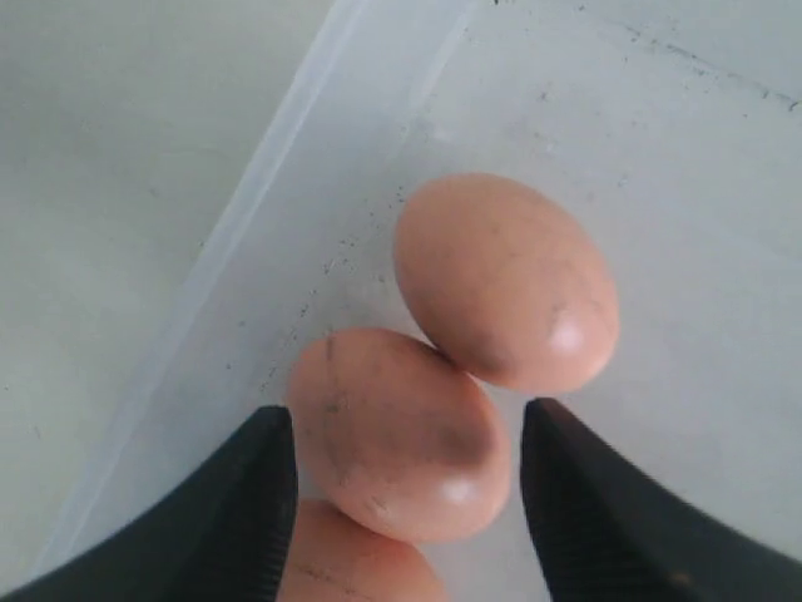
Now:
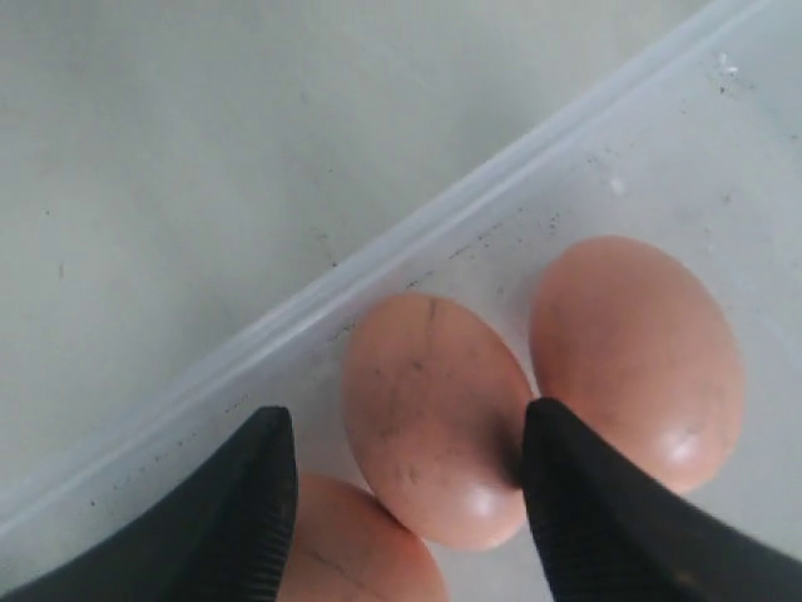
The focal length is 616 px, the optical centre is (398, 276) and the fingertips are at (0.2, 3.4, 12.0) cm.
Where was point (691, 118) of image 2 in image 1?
[480, 40]
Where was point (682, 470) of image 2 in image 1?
[578, 357]
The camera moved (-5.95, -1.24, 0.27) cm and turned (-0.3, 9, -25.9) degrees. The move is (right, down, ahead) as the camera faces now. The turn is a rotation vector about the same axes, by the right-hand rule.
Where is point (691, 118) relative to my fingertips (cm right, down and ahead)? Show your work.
In image 1: (480, 40)
Lens distortion: small
Corrected for the turn = (480, 40) rotated by (0.3, -9, 25.9) degrees = (480, 79)
Disparity in x = 480 - 691 = -211 px
Pixels from centre = 480 - 398 = 82 px
Depth = (focal length × move right - pixels from centre × move ahead) / disparity = (616 × (-5.95) - 82 × 0.27) / (-211) = (-3665.2 - 22.14) / (-211) = -3687.34 / (-211) = 17.5 cm
Right of the camera ≈ 8.2 cm
Down from the camera ≈ -4.4 cm
Offset = (right, down, depth) - fingertips = (8.2, -4.4, 17.5) - (0.2, 3.4, 12.0) = (8.0, -7.8, 5.5) cm
Would the fingertips close on that exact spot? no
